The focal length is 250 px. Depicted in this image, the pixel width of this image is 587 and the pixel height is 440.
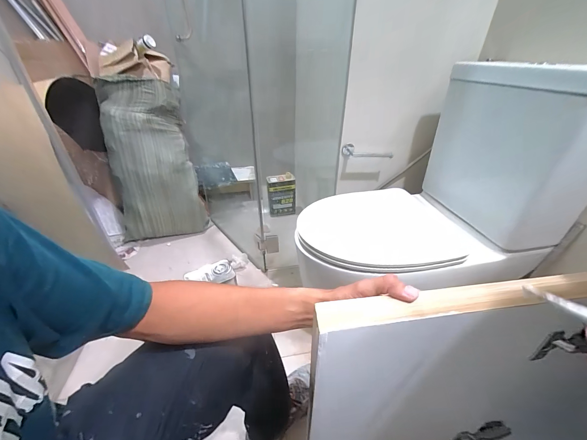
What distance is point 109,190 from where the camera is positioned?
5.430 ft

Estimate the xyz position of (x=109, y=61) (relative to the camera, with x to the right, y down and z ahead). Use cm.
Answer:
(-103.6, -89.5, 143.0)

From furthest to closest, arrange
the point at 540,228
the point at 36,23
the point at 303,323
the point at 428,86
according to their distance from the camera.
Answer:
1. the point at 36,23
2. the point at 428,86
3. the point at 540,228
4. the point at 303,323

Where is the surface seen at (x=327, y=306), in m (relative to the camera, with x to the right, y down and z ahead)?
(0.037, 0.093, 0.274)

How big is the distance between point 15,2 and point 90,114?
2.397 ft

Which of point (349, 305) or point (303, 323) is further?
point (303, 323)

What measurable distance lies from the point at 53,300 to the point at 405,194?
2.954ft

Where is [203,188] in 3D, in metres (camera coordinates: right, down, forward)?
(-0.587, -0.206, 1.664)

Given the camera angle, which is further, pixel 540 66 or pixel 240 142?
pixel 240 142

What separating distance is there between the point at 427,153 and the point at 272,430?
972 mm

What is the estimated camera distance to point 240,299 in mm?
346

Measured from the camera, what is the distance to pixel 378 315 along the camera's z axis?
0.270 m

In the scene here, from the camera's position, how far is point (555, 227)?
2.080 feet

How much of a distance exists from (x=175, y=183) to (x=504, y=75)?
139.4 cm

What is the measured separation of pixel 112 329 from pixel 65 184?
1522 mm

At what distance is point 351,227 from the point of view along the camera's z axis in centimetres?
84.1

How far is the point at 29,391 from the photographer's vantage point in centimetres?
23.7

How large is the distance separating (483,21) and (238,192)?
4.966ft

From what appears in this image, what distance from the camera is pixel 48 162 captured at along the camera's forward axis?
1337 mm

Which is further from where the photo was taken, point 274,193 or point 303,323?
point 274,193

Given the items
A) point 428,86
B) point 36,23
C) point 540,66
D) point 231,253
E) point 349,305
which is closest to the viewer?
point 349,305

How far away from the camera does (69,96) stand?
138.7cm

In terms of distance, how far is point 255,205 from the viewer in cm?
181.1
